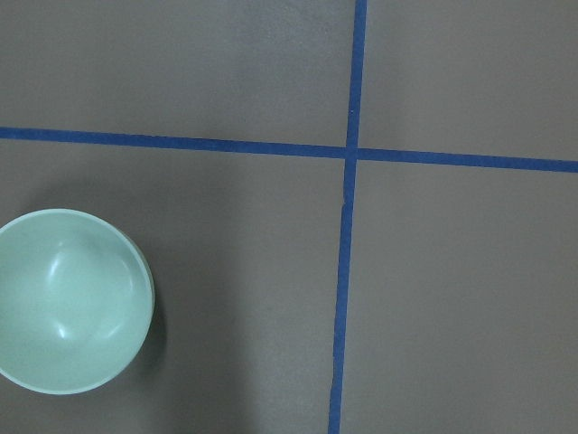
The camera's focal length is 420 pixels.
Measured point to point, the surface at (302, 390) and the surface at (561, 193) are 28.2 centimeters apart.
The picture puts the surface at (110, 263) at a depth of 34.8 centimeters.
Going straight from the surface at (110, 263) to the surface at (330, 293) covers 18.6 centimeters.
